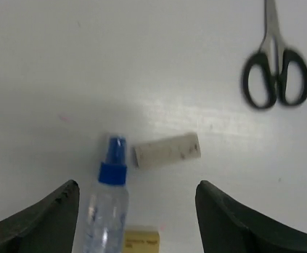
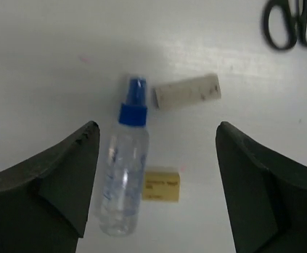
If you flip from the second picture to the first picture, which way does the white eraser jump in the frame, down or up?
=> down
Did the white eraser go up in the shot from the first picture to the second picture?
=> yes
